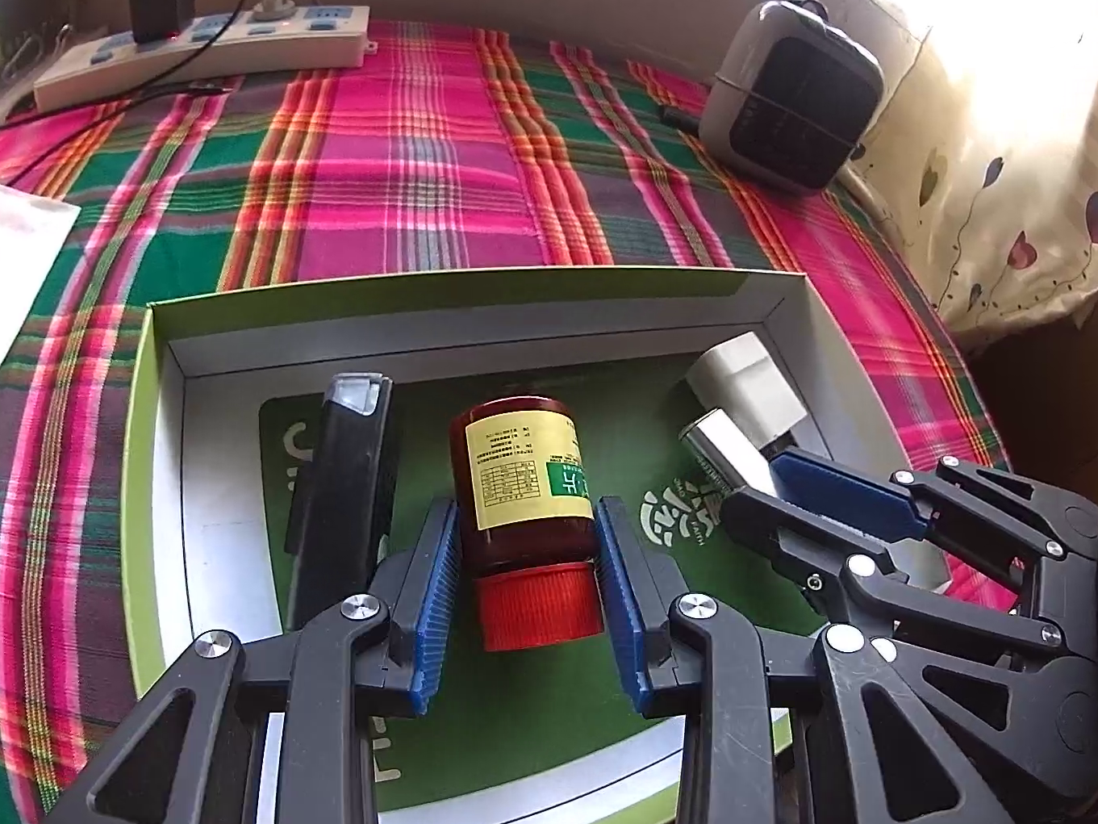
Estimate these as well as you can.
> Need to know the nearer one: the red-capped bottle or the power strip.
The red-capped bottle.
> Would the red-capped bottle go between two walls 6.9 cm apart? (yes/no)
Yes.
